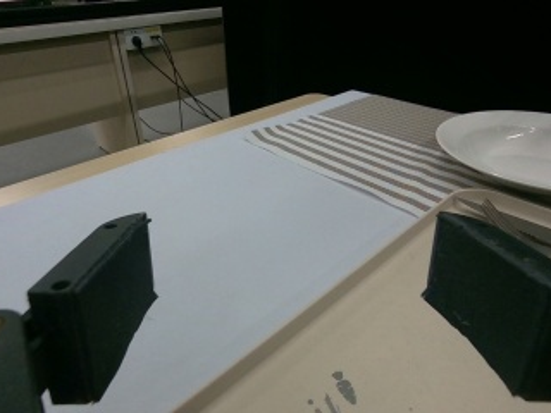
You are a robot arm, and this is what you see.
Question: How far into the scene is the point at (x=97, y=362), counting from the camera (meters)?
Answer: 0.071 meters

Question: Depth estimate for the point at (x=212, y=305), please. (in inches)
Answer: 10.6 inches

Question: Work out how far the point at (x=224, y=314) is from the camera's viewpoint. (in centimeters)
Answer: 26.3 centimeters

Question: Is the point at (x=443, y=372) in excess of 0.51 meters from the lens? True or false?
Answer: false

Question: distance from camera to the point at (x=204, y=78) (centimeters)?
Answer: 192.2 centimeters

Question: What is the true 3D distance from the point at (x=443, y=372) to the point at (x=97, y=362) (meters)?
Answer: 0.210 meters

